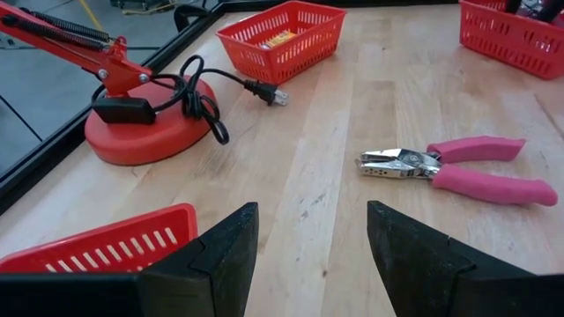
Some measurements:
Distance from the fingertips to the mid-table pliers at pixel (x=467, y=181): 0.168 m.
